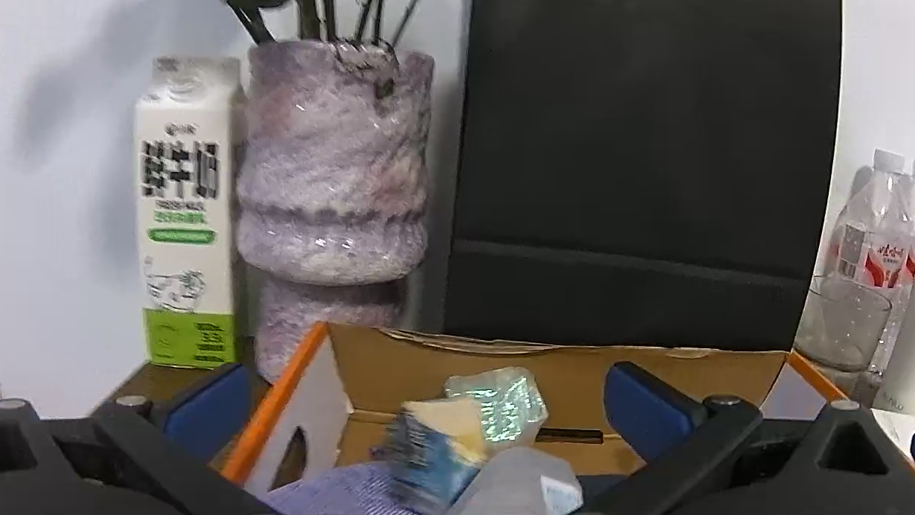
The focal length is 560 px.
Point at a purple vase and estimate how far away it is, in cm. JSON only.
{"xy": [332, 176], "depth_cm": 32.5}
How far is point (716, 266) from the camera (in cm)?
33.3
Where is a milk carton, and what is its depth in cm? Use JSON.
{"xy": [187, 119], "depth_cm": 35.4}
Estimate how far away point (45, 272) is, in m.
0.512
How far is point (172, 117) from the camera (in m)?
0.352
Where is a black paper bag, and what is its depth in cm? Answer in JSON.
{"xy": [646, 152], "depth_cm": 32.9}
